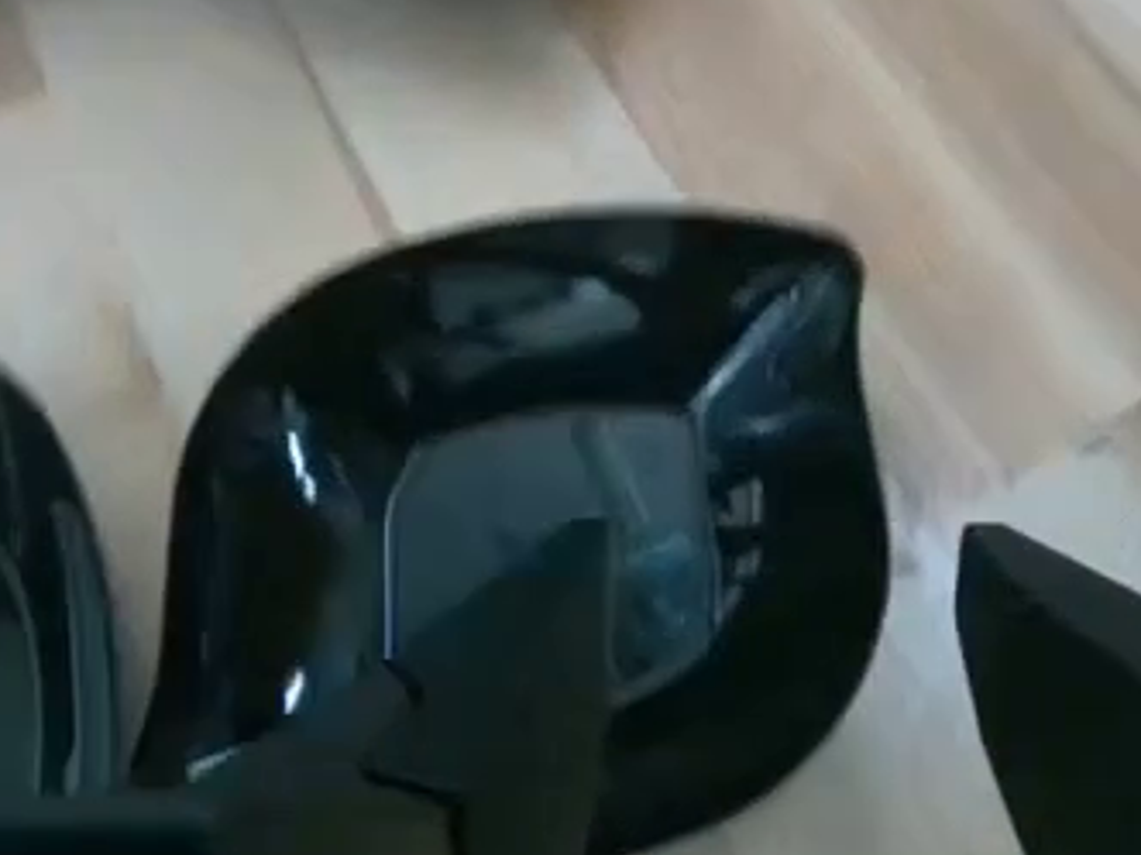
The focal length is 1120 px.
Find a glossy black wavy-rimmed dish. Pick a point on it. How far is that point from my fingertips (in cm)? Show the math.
Where the fingertips would meet: at (791, 566), depth ~ 10.9 cm
Glossy black wavy-rimmed dish: at (561, 369), depth ~ 14.4 cm
Ahead = object depth - fingertip depth = 14.4 - 10.9 = 3.5 cm
Right of the fingertips ~ -2.6 cm
Down from the fingertips ~ -1.9 cm
Straight-line distance = sqrt(ahead**2 + right**2 + down**2) = sqrt(3.5**2 + (-2.6)**2 + (-1.9)**2) = 4.8 cm
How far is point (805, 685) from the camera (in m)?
0.136
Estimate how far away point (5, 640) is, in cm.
13.7
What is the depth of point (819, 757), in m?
0.148
